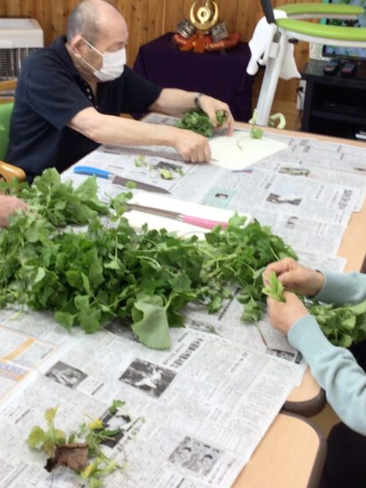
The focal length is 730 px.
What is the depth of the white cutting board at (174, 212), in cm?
201.4
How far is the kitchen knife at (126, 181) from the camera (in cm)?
224.0
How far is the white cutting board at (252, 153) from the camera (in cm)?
259.4
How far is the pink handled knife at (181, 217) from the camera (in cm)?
198.3
